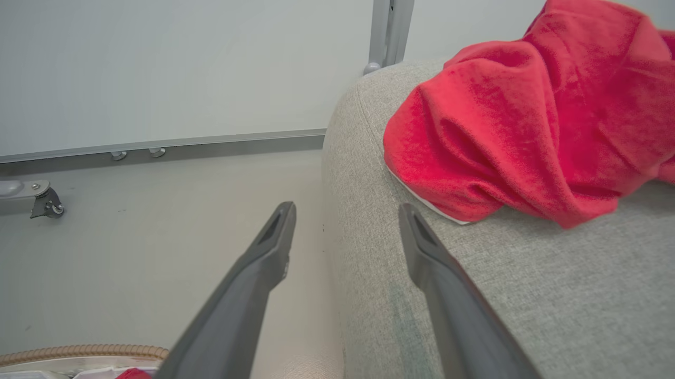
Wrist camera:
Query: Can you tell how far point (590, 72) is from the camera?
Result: 12.8cm.
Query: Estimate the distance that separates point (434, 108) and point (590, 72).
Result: 8.1cm.
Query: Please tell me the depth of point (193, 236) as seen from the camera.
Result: 57.2cm.
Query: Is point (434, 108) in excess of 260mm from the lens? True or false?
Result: False.
